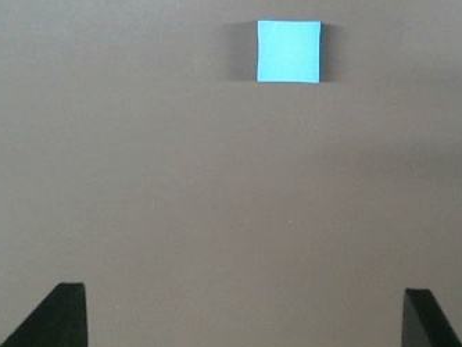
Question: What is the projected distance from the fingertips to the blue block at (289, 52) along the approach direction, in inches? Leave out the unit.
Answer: 14.5

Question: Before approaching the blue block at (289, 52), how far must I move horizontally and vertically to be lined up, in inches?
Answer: 0.8 right, 3.6 up

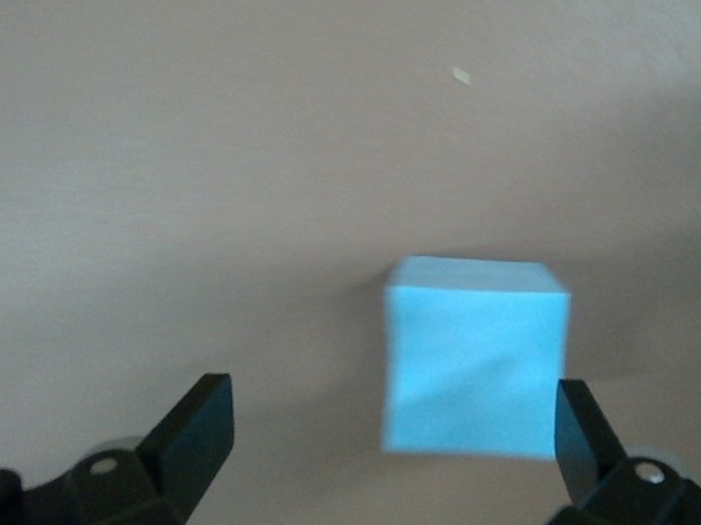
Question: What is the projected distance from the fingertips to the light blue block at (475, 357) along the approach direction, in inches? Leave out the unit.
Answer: 1.0

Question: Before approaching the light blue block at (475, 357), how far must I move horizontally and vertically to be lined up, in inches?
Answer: 1.0 right, 0.3 up

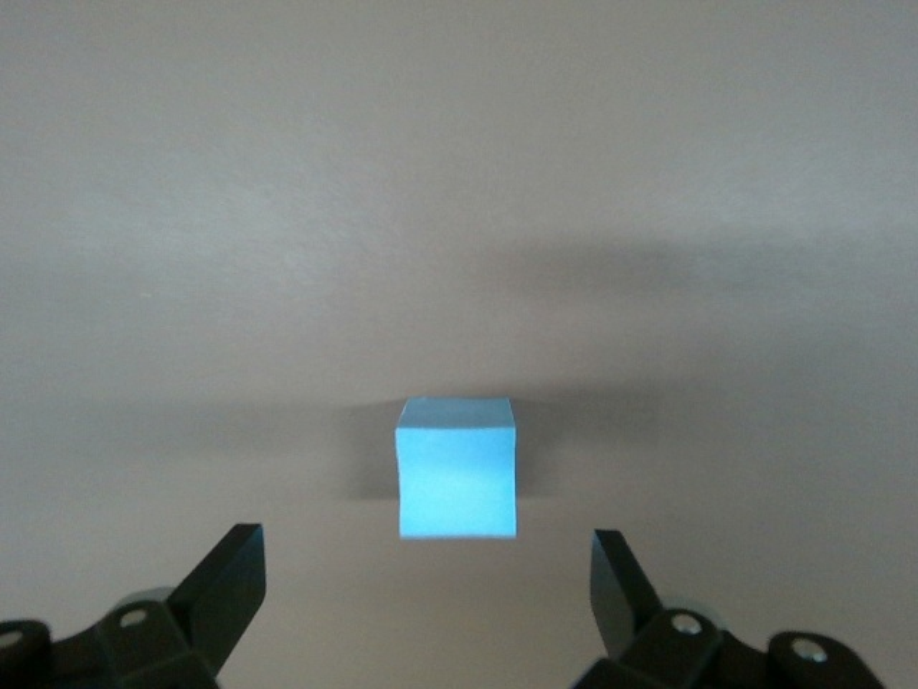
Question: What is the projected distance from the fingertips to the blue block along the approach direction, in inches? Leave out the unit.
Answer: 4.6

